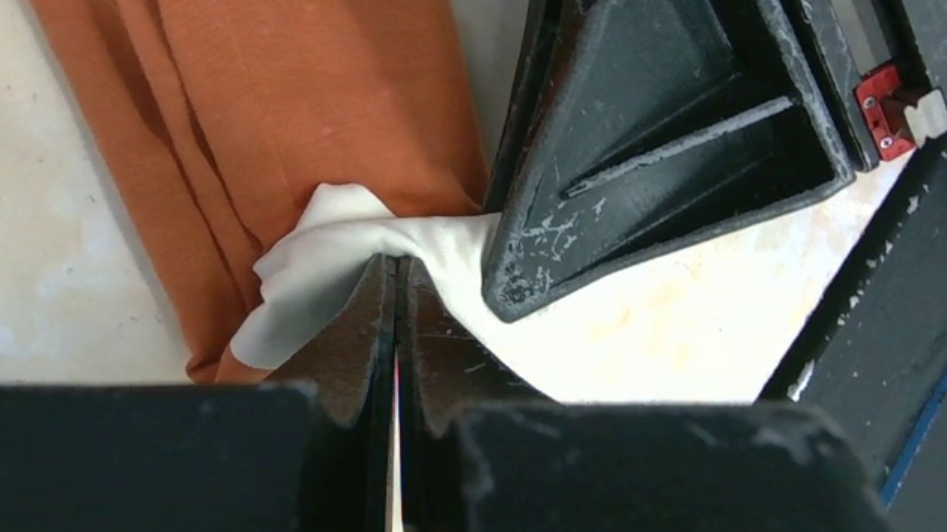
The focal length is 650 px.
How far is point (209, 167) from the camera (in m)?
0.146
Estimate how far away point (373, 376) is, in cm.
8.3
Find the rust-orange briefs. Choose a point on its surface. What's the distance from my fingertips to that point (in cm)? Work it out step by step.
Where the fingertips would meet: pixel (397, 275), depth: about 14.9 cm
Rust-orange briefs: pixel (262, 41), depth: about 14.9 cm
Ahead = object depth - fingertip depth = 14.9 - 14.9 = 0.0 cm
Right of the fingertips: about -3.1 cm
Down from the fingertips: about -5.4 cm
Total distance = sqrt(ahead^2 + right^2 + down^2) = sqrt(0.0^2 + (-3.1)^2 + (-5.4)^2) = 6.2 cm
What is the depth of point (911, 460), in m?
0.248
